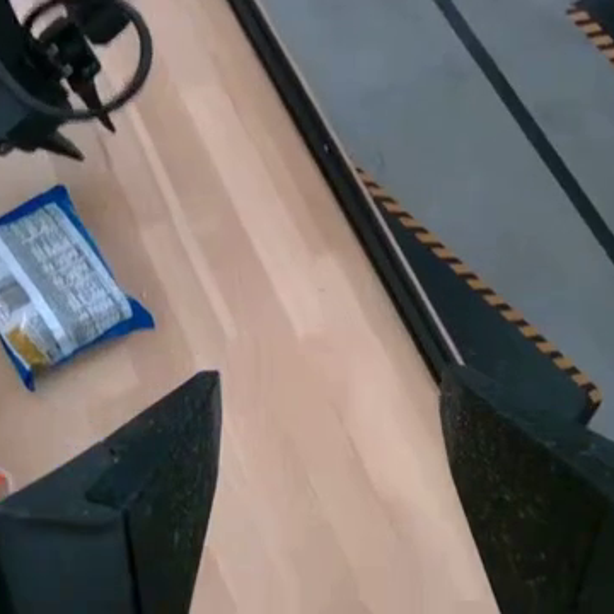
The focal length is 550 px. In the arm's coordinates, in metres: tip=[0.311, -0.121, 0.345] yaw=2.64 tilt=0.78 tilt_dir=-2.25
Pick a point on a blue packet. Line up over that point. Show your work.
Blue packet: pixel (29, 266)
Spot straight below the gripper: (211, 502)
Gap right in the image ≈ -0.153 m
Gap up in the image ≈ 0.171 m
Image right, in the arm's axes = (cos(yaw), sin(yaw)) = (cos(2.64), sin(2.64)) = (-0.877, 0.481)
Image up, in the arm's axes = (-sin(yaw), cos(yaw)) = (-0.481, -0.877)
Move = gap right · image right + gap up · image up = -0.153 · (-0.877, 0.481) + 0.171 · (-0.481, -0.877) = (0.052, -0.224) m
Target = tip + move = (0.311, -0.121) + (0.052, -0.224) = (0.363, -0.345) m
Length of the move = √(0.052² + (-0.224)²) = 0.230 m
Lined up to begin with (within 0.02 m)? 0.230 ≥ 0.02, so no
